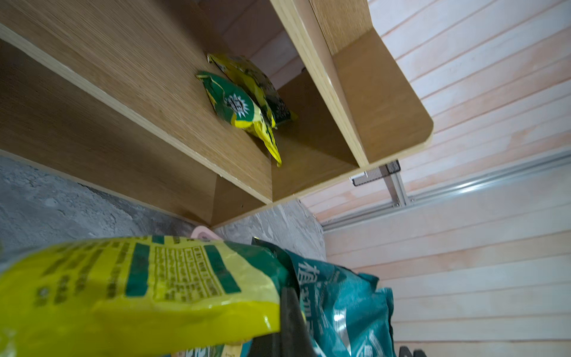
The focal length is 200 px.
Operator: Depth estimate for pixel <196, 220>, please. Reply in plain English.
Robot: Approximately 36.7 centimeters.
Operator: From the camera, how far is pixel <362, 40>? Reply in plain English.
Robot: 34.9 centimeters, roughly.
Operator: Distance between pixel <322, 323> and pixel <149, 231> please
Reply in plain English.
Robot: Roughly 27.6 centimeters in a straight line.
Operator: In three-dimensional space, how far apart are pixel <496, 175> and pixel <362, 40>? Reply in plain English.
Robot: About 76.2 centimeters.
